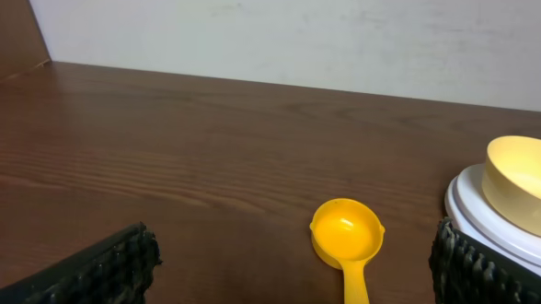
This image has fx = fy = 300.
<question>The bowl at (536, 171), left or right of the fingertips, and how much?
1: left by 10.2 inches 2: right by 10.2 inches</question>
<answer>2</answer>
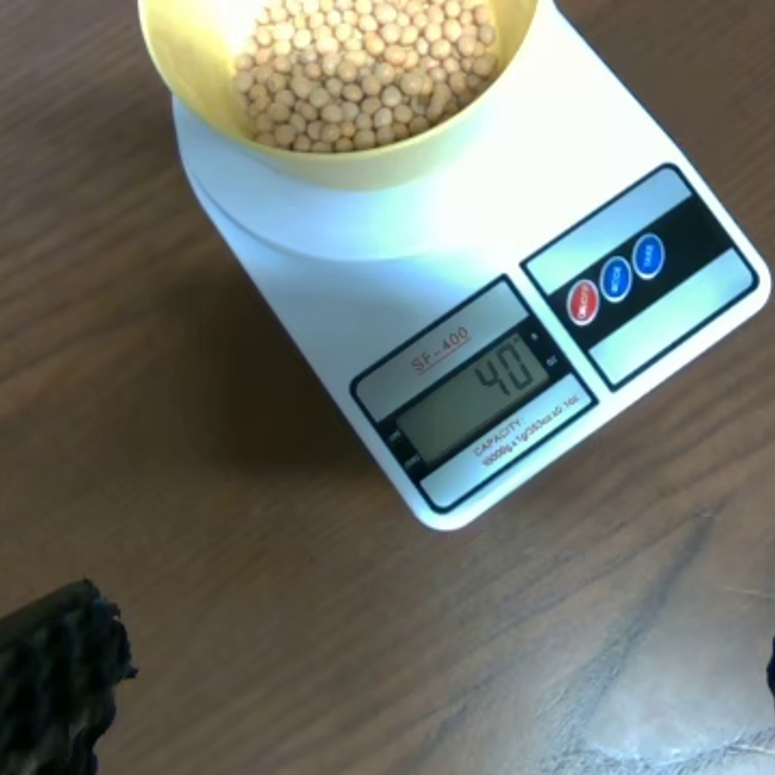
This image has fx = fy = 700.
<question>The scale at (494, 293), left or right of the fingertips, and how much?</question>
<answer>right by 0.6 inches</answer>
